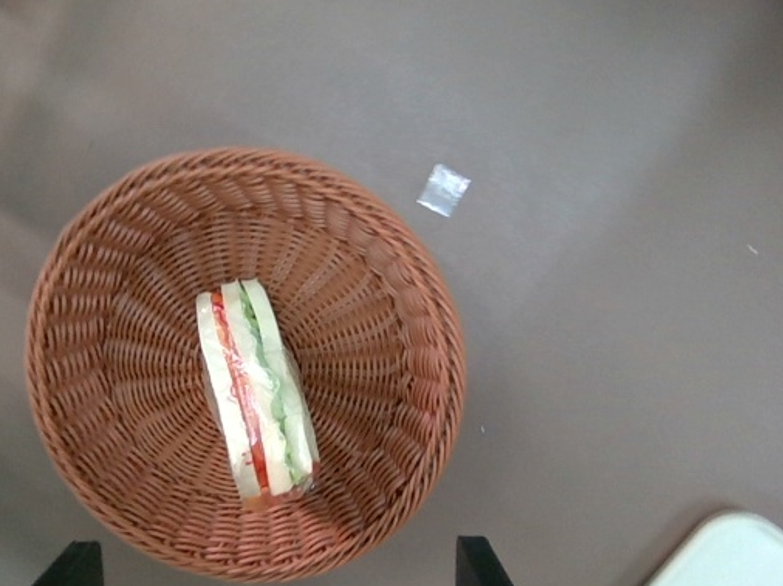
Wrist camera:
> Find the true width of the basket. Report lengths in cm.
From the image, the width of the basket is estimated at 29.0 cm.
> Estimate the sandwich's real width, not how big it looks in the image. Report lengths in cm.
For the sandwich, the width is 5.3 cm.
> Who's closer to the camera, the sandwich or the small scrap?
Between the sandwich and the small scrap, the one that comes first in depth is the sandwich.
